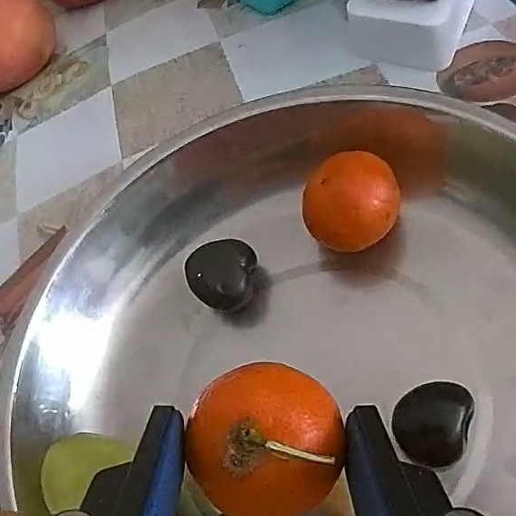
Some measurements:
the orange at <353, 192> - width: 3.6 cm
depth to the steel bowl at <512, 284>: 18.0 cm
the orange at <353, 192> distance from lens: 18.3 cm
